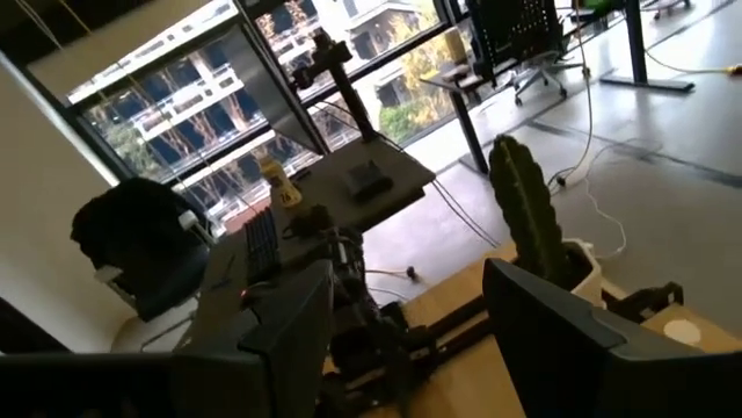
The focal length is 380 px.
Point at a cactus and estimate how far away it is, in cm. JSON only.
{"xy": [516, 175], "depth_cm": 49.1}
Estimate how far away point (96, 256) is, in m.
2.24
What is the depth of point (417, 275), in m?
2.22
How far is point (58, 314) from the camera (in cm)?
284.4
